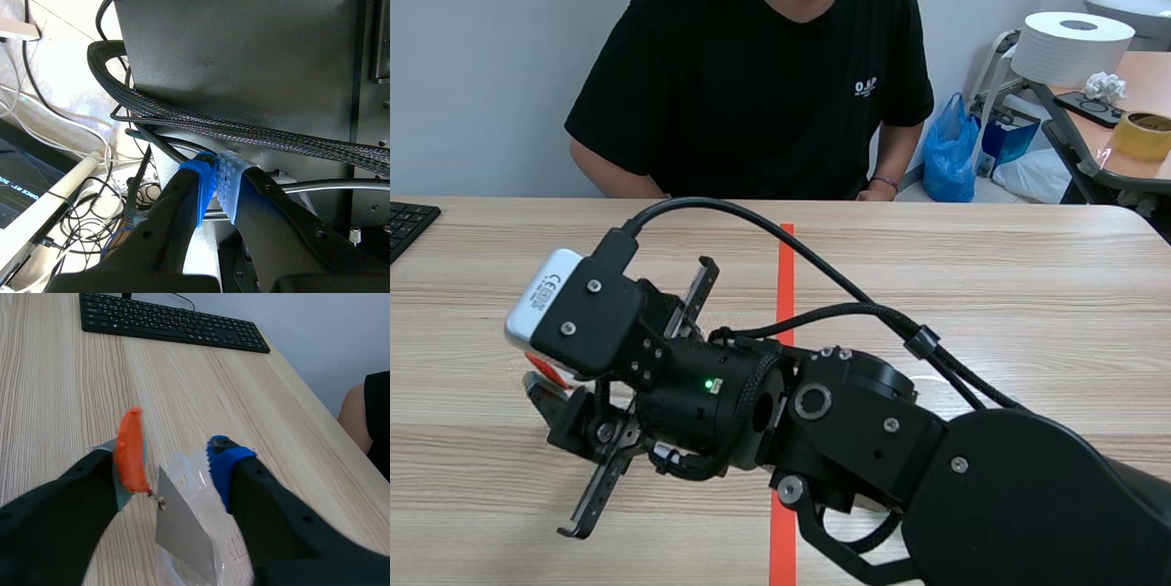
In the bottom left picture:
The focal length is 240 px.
Out of the black keyboard at column 174, row 322 and the bench at column 55, row 397, closest to the camera is the bench.
Comparing the point at column 377, row 316 and the point at column 313, row 418, the more distant object is the point at column 377, row 316.
Between the point at column 341, row 451 and the point at column 5, row 516, the one closer to the camera is the point at column 5, row 516.
Relative to the camera, the point at column 38, row 309 sits at a depth of 398 millimetres.
Between the point at column 69, row 347 and the point at column 226, row 549, the one lying at greater depth is the point at column 69, row 347.
A string stretched from the black keyboard at column 174, row 322 to the bench at column 55, row 397 would measure 294 millimetres.
As the crow flies, the point at column 5, row 516 to the point at column 69, row 347 is 383 millimetres.
